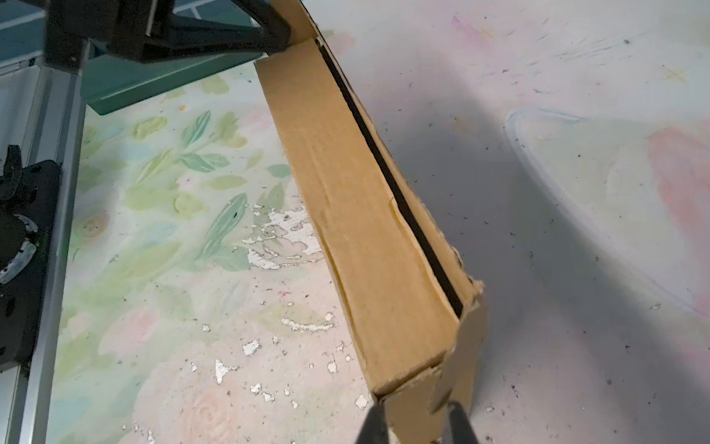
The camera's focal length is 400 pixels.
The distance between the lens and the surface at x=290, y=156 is 20 centimeters.
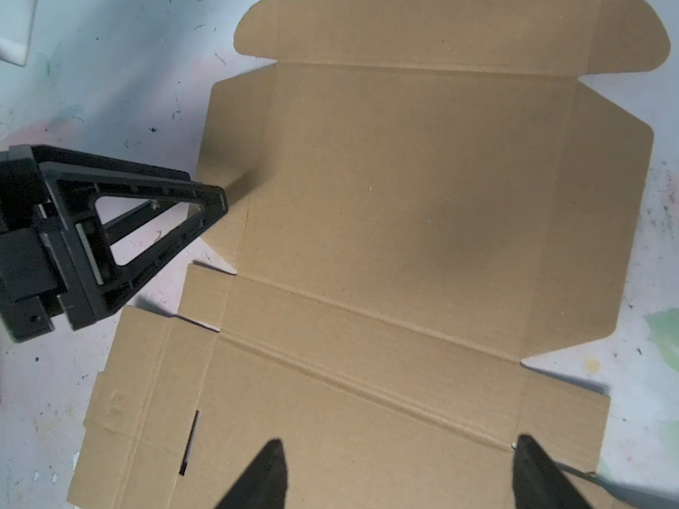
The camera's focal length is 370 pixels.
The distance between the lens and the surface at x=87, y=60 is 38 centimeters.
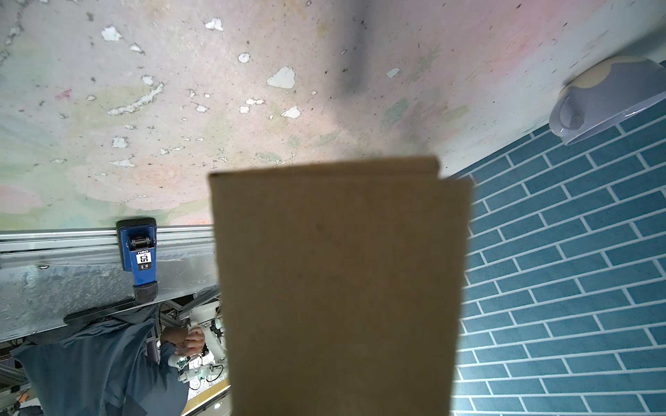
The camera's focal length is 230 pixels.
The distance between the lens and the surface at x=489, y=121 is 40 centimeters.
